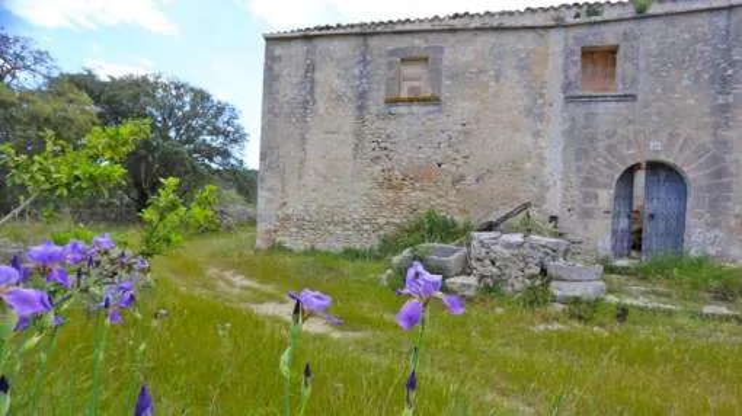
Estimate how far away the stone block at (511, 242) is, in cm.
728.9
